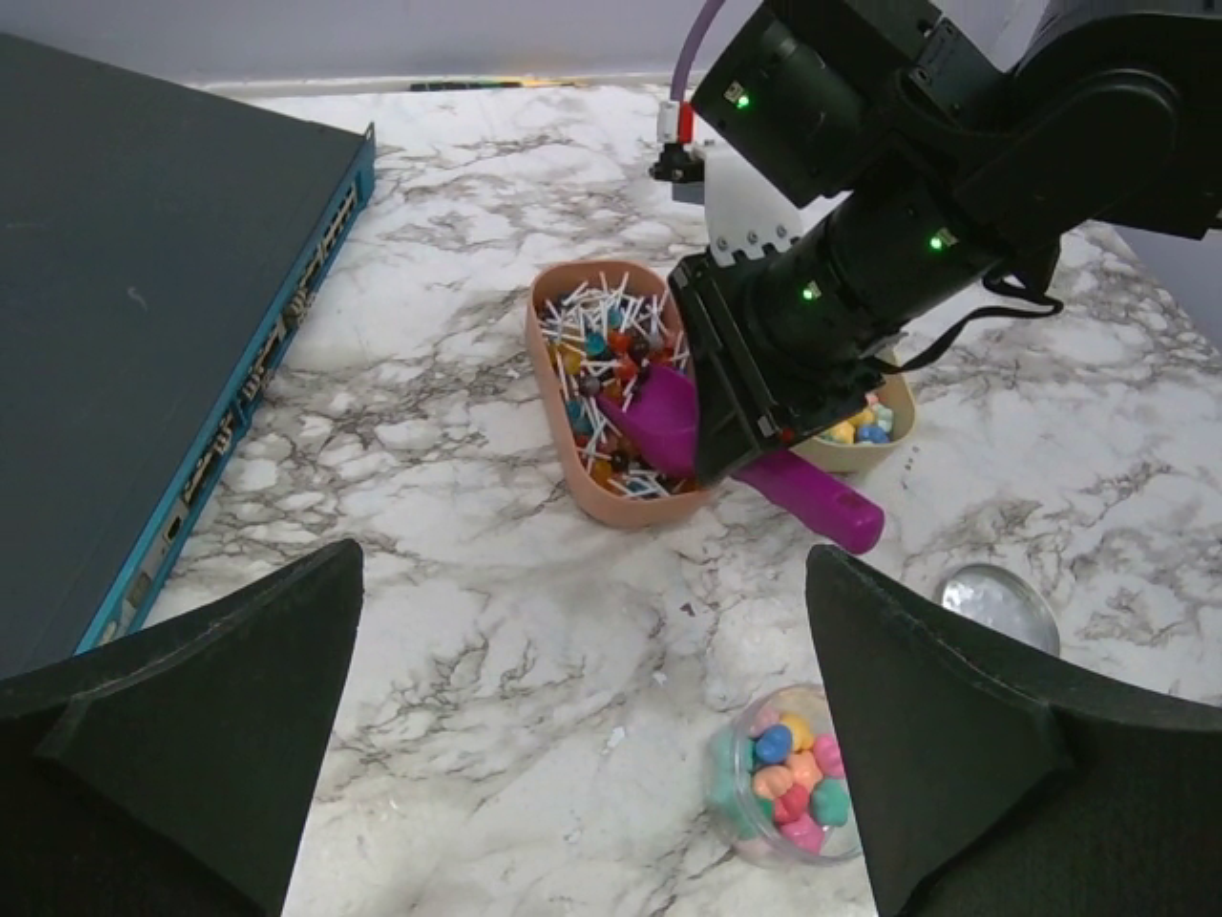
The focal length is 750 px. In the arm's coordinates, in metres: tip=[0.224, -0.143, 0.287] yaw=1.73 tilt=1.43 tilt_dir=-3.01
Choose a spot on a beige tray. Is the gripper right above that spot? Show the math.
Beige tray: pixel (608, 507)
Going straight down, the gripper lands at: (498, 786)
Offset right in the picture ~ 0.051 m
Offset up in the picture ~ 0.152 m
Picture right, in the arm's axes = (cos(yaw), sin(yaw)) = (cos(1.73), sin(1.73)) = (-0.159, 0.987)
Picture up, in the arm's axes = (-sin(yaw), cos(yaw)) = (-0.987, -0.159)
Move = offset right * picture right + offset up * picture up = 0.051 * (-0.159, 0.987) + 0.152 * (-0.987, -0.159) = (-0.158, 0.026) m
Target = tip + move = (0.224, -0.143) + (-0.158, 0.026) = (0.066, -0.117) m
Distance to move = sqrt((-0.158)**2 + 0.026**2) = 0.160 m
Lined up (within 0.02 m)? 0.160 >= 0.02, so no
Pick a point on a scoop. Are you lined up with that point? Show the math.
Scoop: pixel (659, 421)
Going straight down, the gripper lands at: (498, 786)
Offset right in the picture ~ 0.081 m
Offset up in the picture ~ 0.209 m
Picture right, in the arm's axes = (cos(yaw), sin(yaw)) = (cos(1.73), sin(1.73)) = (-0.159, 0.987)
Picture up, in the arm's axes = (-sin(yaw), cos(yaw)) = (-0.987, -0.159)
Move = offset right * picture right + offset up * picture up = 0.081 * (-0.159, 0.987) + 0.209 * (-0.987, -0.159) = (-0.219, 0.047) m
Target = tip + move = (0.224, -0.143) + (-0.219, 0.047) = (0.005, -0.096) m
Distance to move = sqrt((-0.219)**2 + 0.047**2) = 0.224 m
Lined up (within 0.02 m)? 0.224 >= 0.02, so no
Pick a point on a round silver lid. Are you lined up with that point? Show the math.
Round silver lid: pixel (986, 593)
Going straight down, the gripper lands at: (498, 786)
Offset right in the picture ~ 0.314 m
Offset up in the picture ~ 0.129 m
Picture right, in the arm's axes = (cos(yaw), sin(yaw)) = (cos(1.73), sin(1.73)) = (-0.159, 0.987)
Picture up, in the arm's axes = (-sin(yaw), cos(yaw)) = (-0.987, -0.159)
Move = offset right * picture right + offset up * picture up = 0.314 * (-0.159, 0.987) + 0.129 * (-0.987, -0.159) = (-0.177, 0.289) m
Target = tip + move = (0.224, -0.143) + (-0.177, 0.289) = (0.047, 0.146) m
Distance to move = sqrt((-0.177)**2 + 0.289**2) = 0.339 m
Lined up (within 0.02 m)? 0.339 >= 0.02, so no
